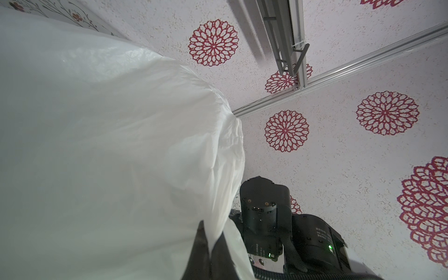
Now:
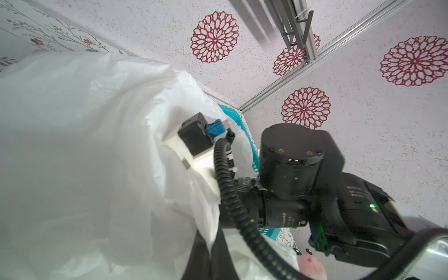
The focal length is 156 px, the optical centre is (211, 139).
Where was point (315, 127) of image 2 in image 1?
[291, 150]
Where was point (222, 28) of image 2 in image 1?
[222, 36]
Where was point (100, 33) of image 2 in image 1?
[94, 10]
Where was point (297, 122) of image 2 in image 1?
[277, 141]
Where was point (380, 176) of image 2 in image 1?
[336, 206]
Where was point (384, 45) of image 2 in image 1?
[364, 90]
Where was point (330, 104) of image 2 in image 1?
[308, 132]
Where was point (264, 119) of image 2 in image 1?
[248, 130]
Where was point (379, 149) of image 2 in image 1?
[340, 182]
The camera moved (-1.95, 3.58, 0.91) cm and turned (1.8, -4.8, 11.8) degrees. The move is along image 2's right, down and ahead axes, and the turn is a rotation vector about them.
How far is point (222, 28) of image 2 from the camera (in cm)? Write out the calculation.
In image 1: (222, 36)
Lens distortion: small, but non-square pixels can throw off triangulation
Estimated depth ≈ 50.9 cm
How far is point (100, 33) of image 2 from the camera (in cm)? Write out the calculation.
In image 1: (94, 10)
Lens distortion: small, but non-square pixels can throw off triangulation
Estimated depth ≈ 40.6 cm
